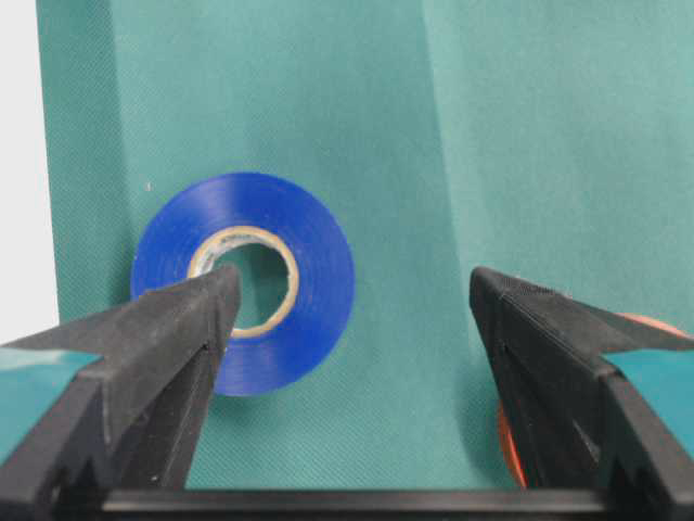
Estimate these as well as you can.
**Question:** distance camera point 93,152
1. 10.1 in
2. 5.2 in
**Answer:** 1.

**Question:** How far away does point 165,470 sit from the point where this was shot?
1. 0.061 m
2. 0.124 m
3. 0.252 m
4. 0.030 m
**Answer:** 2.

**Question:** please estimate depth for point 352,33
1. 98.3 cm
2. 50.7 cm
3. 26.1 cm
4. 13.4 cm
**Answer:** 3.

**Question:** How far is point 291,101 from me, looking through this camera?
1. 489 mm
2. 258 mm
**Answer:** 2.

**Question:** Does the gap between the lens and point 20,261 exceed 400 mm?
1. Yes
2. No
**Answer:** 2.

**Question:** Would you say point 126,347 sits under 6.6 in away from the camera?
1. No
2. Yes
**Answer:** 2.

